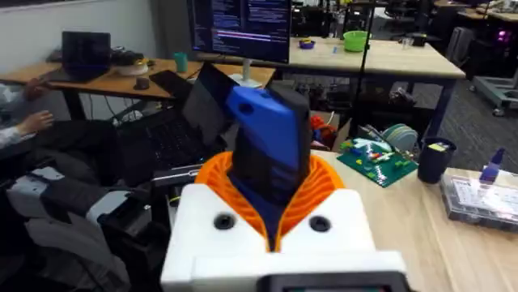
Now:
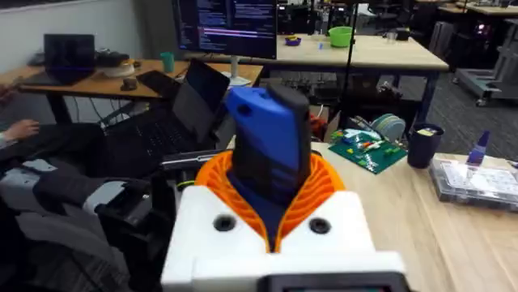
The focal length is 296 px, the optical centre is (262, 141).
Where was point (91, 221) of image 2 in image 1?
[94, 230]
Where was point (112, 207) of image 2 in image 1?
[113, 217]
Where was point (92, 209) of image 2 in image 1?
[95, 219]
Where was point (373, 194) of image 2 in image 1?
[380, 208]
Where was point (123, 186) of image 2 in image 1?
[126, 195]
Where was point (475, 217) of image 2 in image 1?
[485, 238]
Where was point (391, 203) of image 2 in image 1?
[398, 219]
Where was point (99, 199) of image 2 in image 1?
[102, 208]
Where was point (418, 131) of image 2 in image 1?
[430, 146]
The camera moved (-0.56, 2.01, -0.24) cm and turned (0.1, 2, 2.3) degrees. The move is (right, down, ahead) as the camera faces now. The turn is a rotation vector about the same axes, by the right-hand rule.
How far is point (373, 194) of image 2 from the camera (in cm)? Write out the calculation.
In image 1: (380, 208)
Lens distortion: small
With the camera's turn undone = (380, 208) rotated by (-0.1, -2, -2.3) degrees = (371, 203)
Disparity in y = 203 - 194 = 9 px, too small to triangulate
Depth ≈ 65.9 cm
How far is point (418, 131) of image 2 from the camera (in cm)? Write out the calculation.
In image 1: (430, 146)
Lens distortion: small
With the camera's turn undone = (430, 146) rotated by (-0.1, -2, -2.3) degrees = (417, 140)
Disparity in y = 140 - 131 = 9 px, too small to triangulate
Depth ≈ 73.4 cm
